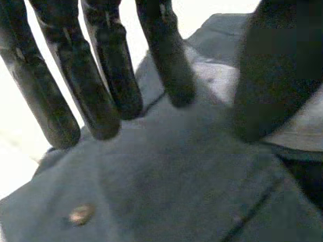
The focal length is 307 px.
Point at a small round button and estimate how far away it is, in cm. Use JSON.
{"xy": [81, 214], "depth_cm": 19.8}
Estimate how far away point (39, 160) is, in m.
0.52
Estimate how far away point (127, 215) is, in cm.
17.5
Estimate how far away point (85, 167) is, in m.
0.23
